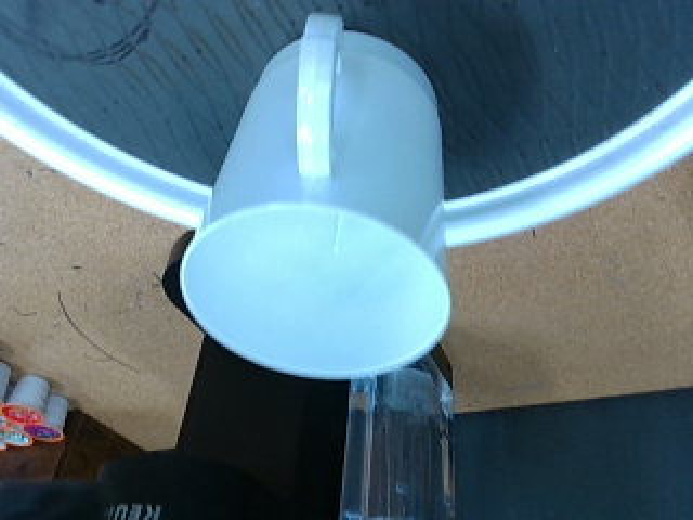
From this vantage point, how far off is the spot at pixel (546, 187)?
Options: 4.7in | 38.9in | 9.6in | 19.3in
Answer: 9.6in
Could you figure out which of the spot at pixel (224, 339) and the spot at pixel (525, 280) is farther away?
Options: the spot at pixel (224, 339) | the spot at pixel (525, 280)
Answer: the spot at pixel (525, 280)
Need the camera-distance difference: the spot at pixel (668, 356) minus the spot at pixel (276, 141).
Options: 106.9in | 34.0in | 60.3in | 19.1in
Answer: 19.1in
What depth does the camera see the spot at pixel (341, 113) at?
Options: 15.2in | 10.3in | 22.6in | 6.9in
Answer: 6.9in
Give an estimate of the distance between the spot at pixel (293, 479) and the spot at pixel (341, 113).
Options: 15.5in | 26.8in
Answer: 15.5in
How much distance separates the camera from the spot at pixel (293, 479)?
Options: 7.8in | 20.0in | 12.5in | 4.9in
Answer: 20.0in
